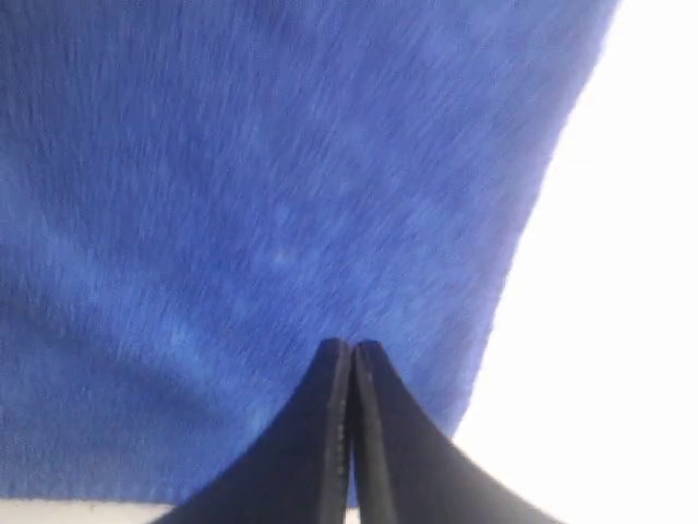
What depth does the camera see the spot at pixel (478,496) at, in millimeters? About 64 millimeters.
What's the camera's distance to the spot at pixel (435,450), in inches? About 3.0 inches.
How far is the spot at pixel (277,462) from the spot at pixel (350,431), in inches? About 1.2 inches.
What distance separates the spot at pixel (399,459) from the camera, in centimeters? About 7.3 centimeters.
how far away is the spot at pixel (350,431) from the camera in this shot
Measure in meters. About 0.099 meters.
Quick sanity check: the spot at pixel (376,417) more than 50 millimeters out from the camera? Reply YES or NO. YES.
